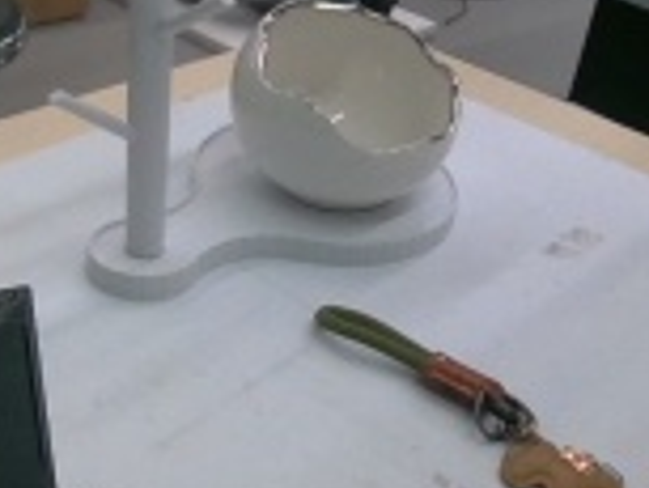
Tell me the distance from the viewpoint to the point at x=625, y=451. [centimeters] Close to 42.7 centimeters.
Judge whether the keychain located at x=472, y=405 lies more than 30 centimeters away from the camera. yep
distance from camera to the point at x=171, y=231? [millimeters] About 515 millimeters.
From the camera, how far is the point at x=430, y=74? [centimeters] Close to 56.3 centimeters.
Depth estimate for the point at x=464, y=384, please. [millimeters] It's 436 millimeters away.
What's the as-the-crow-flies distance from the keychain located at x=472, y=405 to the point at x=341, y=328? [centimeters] About 7.8 centimeters.
